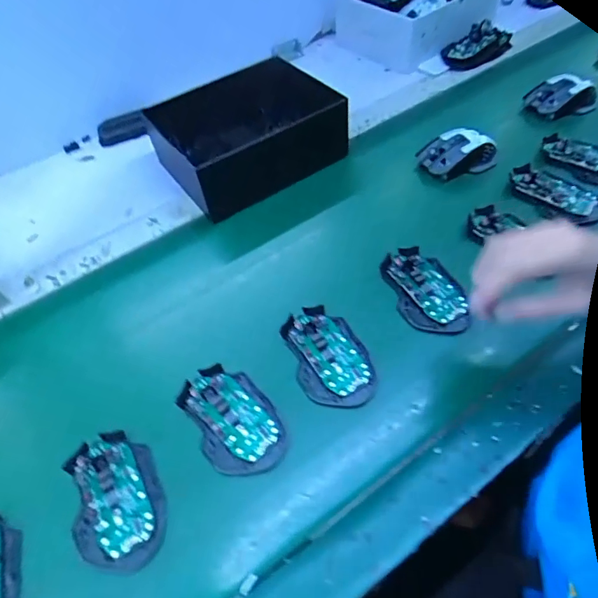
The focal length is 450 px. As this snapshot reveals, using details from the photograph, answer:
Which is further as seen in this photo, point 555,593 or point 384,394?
point 384,394

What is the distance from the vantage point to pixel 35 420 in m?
0.533

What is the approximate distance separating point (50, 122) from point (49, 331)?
0.380 m

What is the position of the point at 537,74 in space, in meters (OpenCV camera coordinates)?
(0.408, -0.385, 0.765)

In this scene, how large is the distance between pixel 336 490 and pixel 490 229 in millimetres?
345

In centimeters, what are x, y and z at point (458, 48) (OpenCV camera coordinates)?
(27.1, -42.5, 75.8)

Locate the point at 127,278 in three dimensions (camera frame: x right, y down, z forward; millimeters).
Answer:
(-217, -26, 564)

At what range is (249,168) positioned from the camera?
563 mm

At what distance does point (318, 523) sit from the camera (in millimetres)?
371

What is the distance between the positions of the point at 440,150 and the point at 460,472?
41.0 cm

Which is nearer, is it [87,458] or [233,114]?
[87,458]

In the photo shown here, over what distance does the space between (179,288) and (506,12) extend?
781 mm

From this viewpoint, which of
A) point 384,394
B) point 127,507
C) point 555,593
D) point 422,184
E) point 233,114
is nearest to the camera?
point 555,593

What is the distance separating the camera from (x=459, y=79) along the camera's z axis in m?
0.745

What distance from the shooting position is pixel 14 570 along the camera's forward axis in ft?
1.197

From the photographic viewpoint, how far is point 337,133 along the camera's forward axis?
23.79 inches

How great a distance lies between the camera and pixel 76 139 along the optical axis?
73.9 cm

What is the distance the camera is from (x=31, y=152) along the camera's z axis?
2.340 ft

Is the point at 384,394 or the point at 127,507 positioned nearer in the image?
the point at 127,507

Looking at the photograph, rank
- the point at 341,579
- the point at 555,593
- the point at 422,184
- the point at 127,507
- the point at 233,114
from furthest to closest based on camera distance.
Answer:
the point at 233,114 → the point at 422,184 → the point at 127,507 → the point at 341,579 → the point at 555,593

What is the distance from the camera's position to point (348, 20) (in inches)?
30.23

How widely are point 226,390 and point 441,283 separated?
25.9cm

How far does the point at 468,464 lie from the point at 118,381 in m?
0.422
